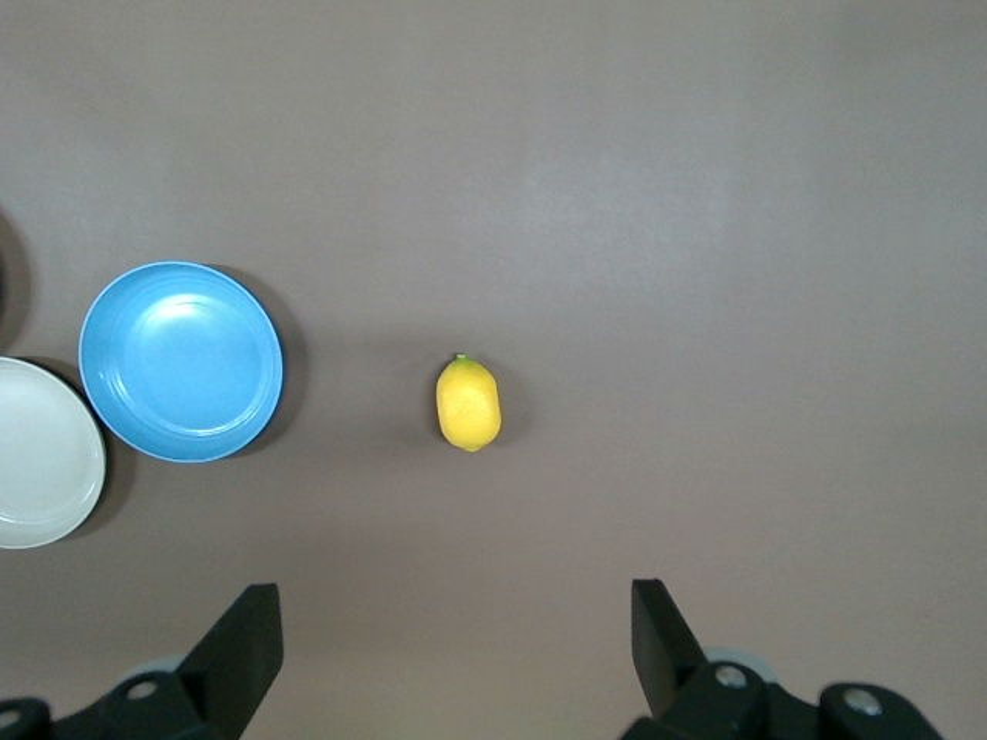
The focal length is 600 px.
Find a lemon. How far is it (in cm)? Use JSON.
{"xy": [471, 401], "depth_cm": 54.4}
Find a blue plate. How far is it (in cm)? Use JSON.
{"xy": [179, 359], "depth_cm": 59.4}
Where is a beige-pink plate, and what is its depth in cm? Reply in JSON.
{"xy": [39, 450], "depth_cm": 60.7}
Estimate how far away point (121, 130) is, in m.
0.57
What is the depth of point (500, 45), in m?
0.55
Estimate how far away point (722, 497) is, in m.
0.62
